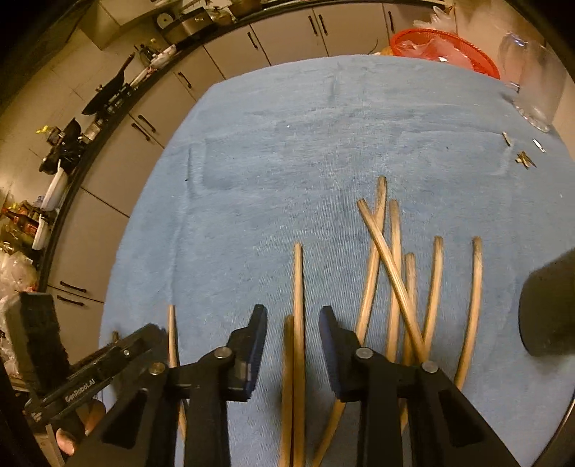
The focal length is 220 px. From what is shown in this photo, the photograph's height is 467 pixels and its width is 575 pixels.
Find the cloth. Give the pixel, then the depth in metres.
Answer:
(323, 136), 0.203 metres

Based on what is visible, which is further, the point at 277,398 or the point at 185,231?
the point at 185,231

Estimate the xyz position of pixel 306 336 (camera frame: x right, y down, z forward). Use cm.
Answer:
(1.1, 5.7, 14.7)

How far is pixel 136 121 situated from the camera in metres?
0.68

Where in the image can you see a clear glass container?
(531, 72)

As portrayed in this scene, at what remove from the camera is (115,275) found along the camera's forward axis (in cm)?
24.0

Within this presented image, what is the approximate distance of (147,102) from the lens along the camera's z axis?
2.270ft

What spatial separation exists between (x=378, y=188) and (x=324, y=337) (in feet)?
0.41

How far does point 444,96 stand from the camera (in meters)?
0.18

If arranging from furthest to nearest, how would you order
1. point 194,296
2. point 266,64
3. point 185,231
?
point 266,64
point 185,231
point 194,296

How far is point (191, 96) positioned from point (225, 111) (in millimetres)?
1034

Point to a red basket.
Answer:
(446, 47)

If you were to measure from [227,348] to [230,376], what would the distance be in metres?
0.01

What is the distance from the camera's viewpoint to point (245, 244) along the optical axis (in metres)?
0.19

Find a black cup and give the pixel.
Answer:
(550, 305)

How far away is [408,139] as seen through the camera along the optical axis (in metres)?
0.17

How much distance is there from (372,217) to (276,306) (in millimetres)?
98

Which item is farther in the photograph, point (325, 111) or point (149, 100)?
point (149, 100)

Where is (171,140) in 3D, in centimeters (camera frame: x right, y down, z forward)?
(-21.1, -20.0, 31.3)

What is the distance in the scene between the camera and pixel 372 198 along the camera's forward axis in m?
0.17

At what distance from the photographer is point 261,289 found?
0.17 metres
